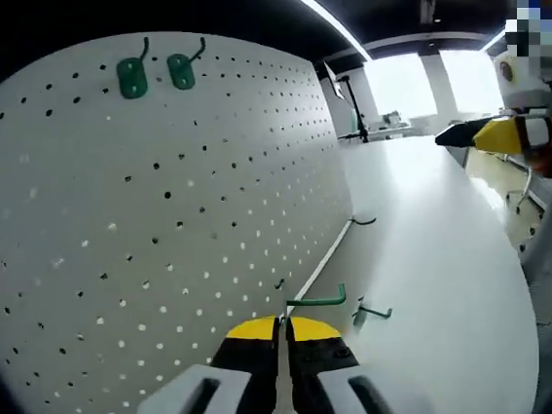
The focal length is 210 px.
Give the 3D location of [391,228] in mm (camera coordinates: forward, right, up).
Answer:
(366, 233, -40)

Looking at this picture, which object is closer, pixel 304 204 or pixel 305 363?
pixel 305 363

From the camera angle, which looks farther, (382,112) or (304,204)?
(382,112)

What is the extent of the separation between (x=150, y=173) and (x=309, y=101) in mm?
296

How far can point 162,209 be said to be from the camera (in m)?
0.143

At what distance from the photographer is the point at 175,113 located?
0.151 meters

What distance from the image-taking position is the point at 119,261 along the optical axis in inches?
4.44

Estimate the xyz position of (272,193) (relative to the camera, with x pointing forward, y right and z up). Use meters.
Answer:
(0.244, -0.005, 0.016)

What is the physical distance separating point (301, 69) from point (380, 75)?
229.13 inches

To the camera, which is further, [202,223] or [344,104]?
[344,104]

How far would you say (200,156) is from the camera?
0.172m

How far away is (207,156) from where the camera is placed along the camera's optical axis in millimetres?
178

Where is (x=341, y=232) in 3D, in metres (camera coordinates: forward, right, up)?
(0.407, 0.134, -0.051)

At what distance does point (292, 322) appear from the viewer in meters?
0.096

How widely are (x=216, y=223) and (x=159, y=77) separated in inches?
5.83

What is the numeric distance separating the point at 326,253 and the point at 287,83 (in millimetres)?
296

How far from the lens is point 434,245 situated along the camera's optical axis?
266 millimetres

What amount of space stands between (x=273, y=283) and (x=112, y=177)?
0.674 ft

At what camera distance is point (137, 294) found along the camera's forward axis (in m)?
0.120

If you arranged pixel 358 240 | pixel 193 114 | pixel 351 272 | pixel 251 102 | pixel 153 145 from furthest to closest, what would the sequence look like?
pixel 358 240 → pixel 351 272 → pixel 251 102 → pixel 193 114 → pixel 153 145

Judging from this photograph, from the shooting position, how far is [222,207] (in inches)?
7.45

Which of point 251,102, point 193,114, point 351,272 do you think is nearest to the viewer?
point 193,114

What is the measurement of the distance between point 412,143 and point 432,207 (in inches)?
43.53
